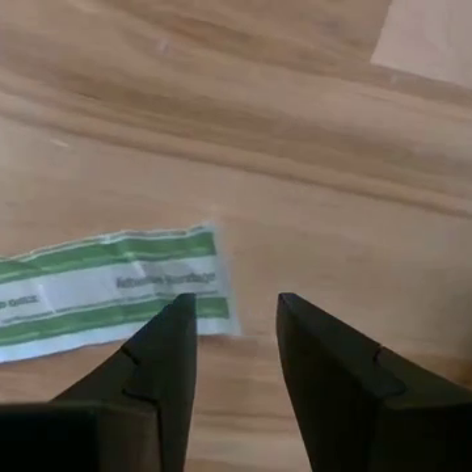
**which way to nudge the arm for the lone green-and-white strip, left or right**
left

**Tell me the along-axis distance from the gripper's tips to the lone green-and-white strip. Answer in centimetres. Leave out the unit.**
1.4

